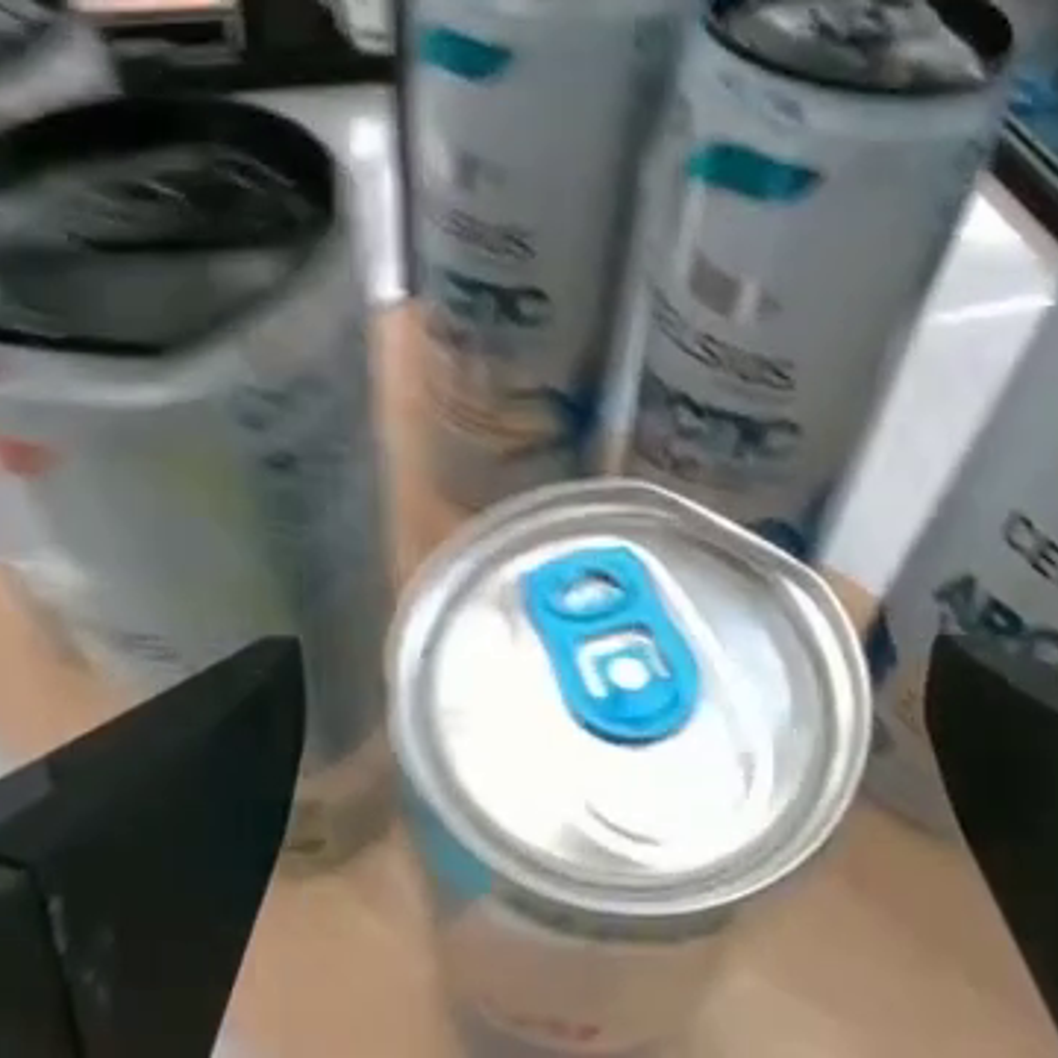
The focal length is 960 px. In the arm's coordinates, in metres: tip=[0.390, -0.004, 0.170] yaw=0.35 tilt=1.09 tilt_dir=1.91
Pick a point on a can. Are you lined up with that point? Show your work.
Can: at (633, 689)
Where the gripper would land if lowered vertically: (627, 684)
Gap right in the image ≈ 0.001 m
Gap up in the image ≈ -0.004 m
Image right, in the arm's axes = (cos(yaw), sin(yaw)) = (cos(0.35), sin(0.35)) = (0.939, 0.343)
Image up, in the arm's axes = (-sin(yaw), cos(yaw)) = (-0.343, 0.939)
Move = gap right * image right + gap up * image up = 0.001 * (0.939, 0.343) + (-0.004) * (-0.343, 0.939) = (0.002, -0.003) m
Target = tip + move = (0.390, -0.004) + (0.002, -0.003) = (0.392, -0.007) m
Distance to move = sqrt(0.002^2 + (-0.003)^2) = 0.004 m
Lined up (within 0.02 m)? 0.004 < 0.02, so yes
